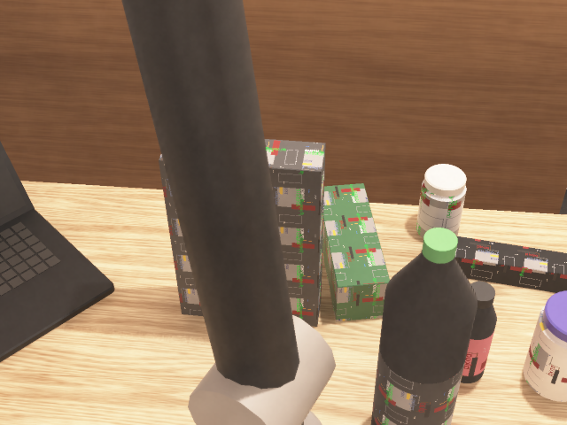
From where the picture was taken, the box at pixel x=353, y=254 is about 41.2 in away.
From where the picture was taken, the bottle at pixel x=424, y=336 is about 29.3 in away.
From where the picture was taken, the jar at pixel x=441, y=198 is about 43.1 in away.
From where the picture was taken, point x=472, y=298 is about 29.8 in away.
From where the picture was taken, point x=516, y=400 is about 37.8 in away.
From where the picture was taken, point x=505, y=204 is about 62.4 in away.
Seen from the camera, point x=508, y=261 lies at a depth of 42.3 in.
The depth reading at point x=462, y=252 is 42.8 in.
